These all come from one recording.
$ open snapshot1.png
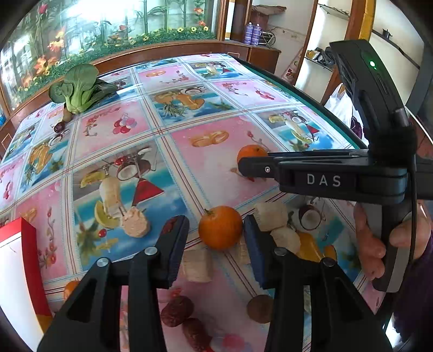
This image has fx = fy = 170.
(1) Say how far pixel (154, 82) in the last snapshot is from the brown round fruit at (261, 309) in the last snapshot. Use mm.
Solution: roughly 416mm
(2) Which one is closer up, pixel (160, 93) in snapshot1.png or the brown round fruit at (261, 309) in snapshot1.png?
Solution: the brown round fruit at (261, 309) in snapshot1.png
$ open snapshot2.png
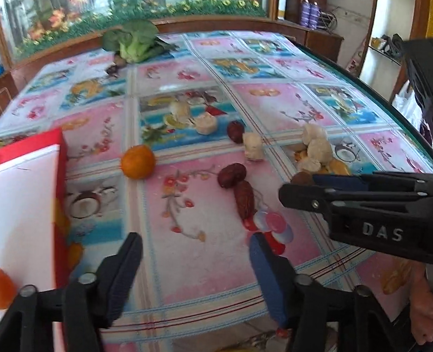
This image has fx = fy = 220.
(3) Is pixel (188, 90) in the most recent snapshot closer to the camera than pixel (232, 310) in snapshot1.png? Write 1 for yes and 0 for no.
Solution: 0
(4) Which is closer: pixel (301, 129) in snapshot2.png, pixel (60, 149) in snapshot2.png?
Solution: pixel (60, 149) in snapshot2.png
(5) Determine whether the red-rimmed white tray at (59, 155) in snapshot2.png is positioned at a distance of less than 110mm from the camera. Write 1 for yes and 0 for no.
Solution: 0
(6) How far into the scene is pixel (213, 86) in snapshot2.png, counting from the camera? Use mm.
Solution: roughly 308mm
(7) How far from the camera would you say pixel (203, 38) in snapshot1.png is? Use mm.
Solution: roughly 931mm
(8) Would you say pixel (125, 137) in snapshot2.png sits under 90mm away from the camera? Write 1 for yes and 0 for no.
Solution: 0
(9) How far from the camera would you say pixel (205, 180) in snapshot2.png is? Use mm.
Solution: roughly 185mm
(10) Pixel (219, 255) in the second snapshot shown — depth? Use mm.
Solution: roughly 141mm
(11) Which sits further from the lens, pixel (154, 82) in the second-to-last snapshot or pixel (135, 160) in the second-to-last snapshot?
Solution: pixel (154, 82) in the second-to-last snapshot
